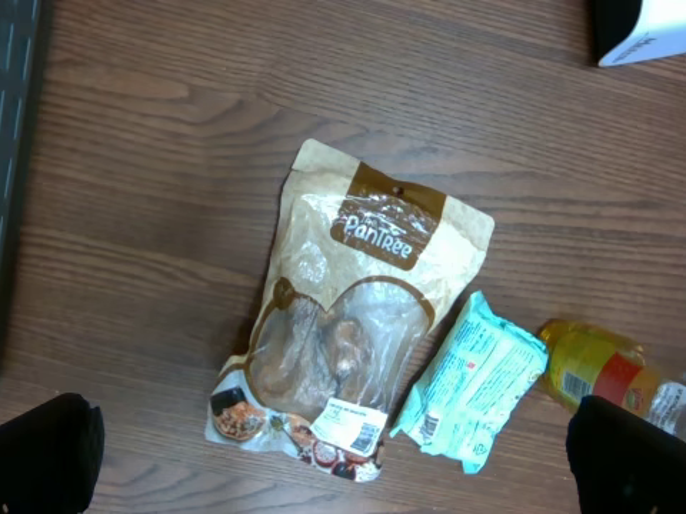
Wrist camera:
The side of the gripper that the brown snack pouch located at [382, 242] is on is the right.
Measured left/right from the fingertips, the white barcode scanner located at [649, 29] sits 21.0 cm right.
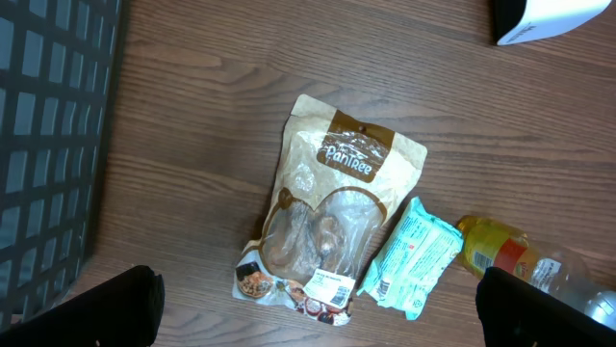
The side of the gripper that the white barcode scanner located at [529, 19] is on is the right.
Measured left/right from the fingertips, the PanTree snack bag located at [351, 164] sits 4.4 cm right.
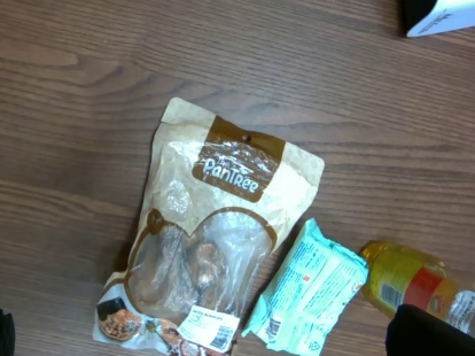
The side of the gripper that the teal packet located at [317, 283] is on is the right.
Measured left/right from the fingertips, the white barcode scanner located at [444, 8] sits 20.5 cm right.
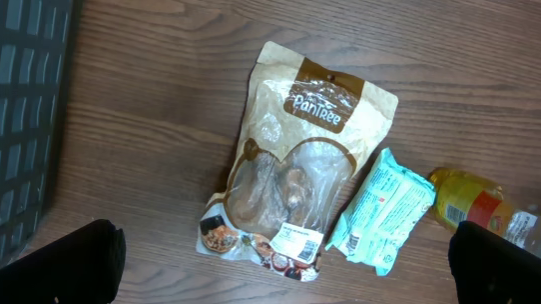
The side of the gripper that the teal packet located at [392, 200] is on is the right.
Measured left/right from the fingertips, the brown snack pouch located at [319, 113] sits 4.4 cm right.
